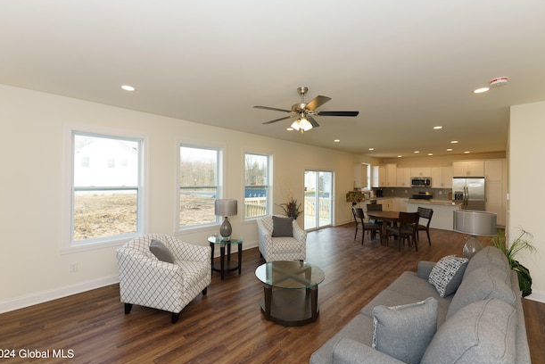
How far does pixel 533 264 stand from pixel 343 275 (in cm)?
256

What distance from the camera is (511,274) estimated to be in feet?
7.91

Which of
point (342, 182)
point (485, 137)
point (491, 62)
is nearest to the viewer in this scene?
point (491, 62)

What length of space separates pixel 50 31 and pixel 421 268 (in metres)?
4.24

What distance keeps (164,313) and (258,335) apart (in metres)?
1.18

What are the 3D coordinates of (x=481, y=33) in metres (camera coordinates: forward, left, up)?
(1.83, -1.52, 1.08)

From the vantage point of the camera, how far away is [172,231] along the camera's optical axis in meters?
4.36

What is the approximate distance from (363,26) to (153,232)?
4.02 metres

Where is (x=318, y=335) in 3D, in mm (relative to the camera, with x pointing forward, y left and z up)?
(2585, -476, -1579)

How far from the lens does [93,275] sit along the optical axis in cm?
353

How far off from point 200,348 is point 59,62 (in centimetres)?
300

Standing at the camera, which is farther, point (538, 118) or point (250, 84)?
point (538, 118)

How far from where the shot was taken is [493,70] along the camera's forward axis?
2.46 m

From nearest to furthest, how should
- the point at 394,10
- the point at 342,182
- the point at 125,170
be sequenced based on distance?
the point at 394,10 < the point at 125,170 < the point at 342,182

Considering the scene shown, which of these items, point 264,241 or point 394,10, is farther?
point 264,241

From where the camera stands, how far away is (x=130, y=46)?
2.04m

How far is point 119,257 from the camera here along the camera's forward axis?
2.82 metres

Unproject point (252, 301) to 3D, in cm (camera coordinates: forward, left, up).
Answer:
(324, 26, -156)

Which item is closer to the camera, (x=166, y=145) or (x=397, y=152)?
(x=166, y=145)

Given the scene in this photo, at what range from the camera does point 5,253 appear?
2.90 metres

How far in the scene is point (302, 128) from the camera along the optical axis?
281 cm

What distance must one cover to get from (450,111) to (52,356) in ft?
18.6

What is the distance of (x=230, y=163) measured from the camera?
527cm
